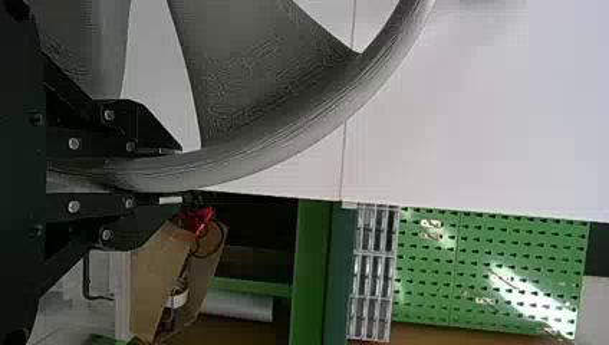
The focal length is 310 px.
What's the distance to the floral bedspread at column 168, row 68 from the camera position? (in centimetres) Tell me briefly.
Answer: I'd need a view that shows the floral bedspread, and this one doesn't.
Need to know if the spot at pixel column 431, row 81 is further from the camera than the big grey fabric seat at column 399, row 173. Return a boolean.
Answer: No big grey fabric seat in view, so I can't say.
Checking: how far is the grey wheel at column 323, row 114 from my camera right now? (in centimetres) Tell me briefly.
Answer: The distance between the lens and the grey wheel at column 323, row 114 is 11.4cm.
